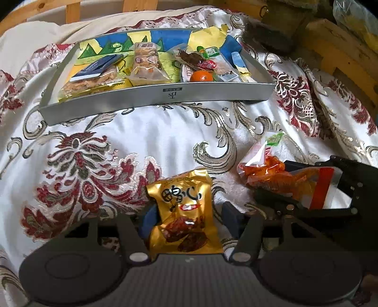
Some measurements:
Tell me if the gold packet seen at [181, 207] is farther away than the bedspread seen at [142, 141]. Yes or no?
No.
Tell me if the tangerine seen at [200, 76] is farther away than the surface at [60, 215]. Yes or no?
Yes.
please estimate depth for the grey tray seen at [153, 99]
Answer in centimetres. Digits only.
21
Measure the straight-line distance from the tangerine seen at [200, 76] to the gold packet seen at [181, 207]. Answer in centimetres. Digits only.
17
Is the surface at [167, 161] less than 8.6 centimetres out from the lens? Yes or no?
No.
